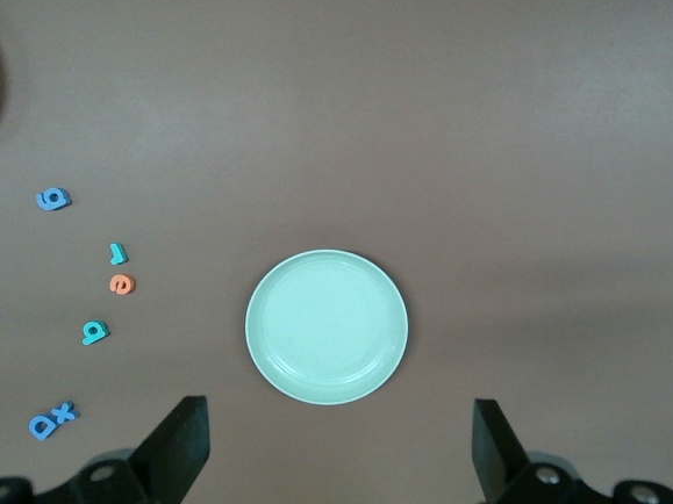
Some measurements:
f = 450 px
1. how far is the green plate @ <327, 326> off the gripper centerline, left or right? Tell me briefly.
Should be 4.6 cm to the left.
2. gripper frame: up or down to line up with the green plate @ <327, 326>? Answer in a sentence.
It's down in the gripper's frame.
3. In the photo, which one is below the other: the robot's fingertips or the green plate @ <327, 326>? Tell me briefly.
The robot's fingertips appear below the green plate @ <327, 326> in the photo.
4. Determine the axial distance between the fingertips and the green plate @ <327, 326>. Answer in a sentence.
The green plate @ <327, 326> is 40.0 cm ahead.
